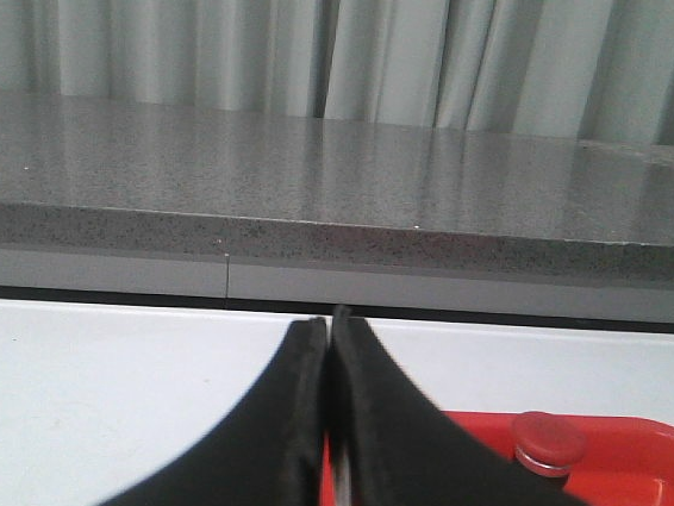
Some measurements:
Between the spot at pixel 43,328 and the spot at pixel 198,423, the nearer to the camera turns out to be the spot at pixel 198,423.
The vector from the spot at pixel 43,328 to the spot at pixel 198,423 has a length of 19.2 centimeters.
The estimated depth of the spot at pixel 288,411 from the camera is 8.3 centimeters.
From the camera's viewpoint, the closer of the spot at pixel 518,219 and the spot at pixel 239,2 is the spot at pixel 518,219.
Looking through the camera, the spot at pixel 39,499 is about 34.8 centimeters away.
